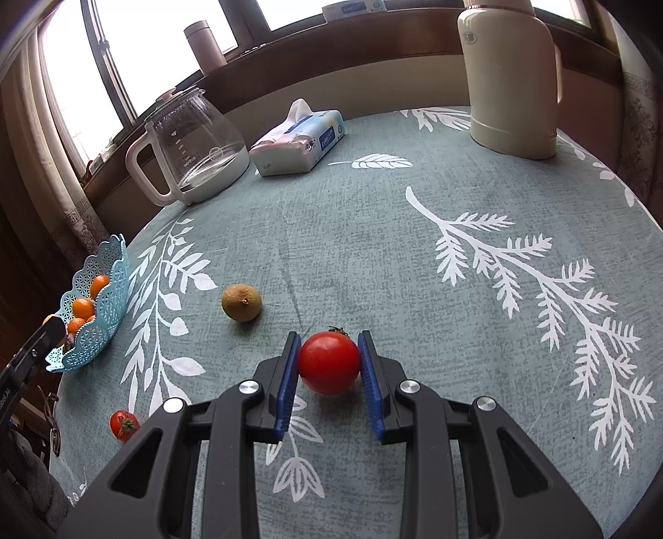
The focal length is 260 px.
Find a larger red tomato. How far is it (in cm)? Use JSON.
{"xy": [330, 362], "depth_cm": 10.4}
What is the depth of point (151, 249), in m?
0.316
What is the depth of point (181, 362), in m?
0.167
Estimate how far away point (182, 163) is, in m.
0.353
